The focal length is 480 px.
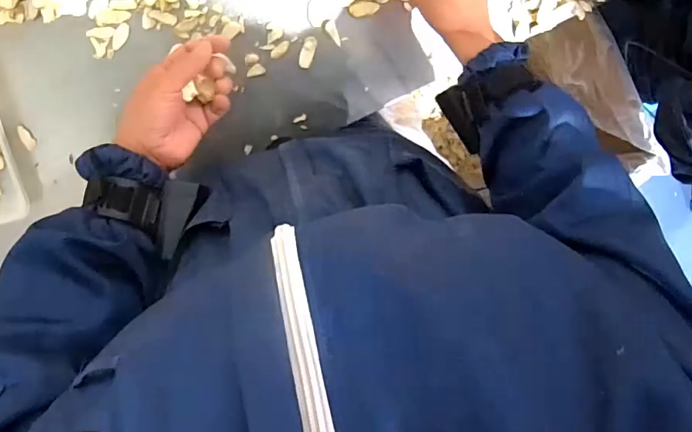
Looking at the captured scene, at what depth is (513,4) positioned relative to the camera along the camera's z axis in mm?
524

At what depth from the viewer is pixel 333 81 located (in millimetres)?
526

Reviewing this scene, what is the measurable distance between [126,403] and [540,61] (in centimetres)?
100.2

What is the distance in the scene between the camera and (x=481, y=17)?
1.300ft

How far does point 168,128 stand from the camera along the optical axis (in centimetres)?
38.6

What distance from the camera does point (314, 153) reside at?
39.1 centimetres

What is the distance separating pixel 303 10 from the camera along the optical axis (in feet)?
1.577

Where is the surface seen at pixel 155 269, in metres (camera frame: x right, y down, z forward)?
(-0.154, 0.044, 0.366)

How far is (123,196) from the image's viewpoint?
36.0 cm

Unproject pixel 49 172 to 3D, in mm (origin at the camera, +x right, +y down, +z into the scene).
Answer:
(-351, -54, 490)

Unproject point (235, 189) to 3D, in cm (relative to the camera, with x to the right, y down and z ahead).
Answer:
(-8.9, -2.1, 37.9)

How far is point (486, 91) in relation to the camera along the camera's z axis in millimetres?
381

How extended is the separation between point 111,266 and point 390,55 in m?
0.376

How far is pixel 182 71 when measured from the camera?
38.9cm
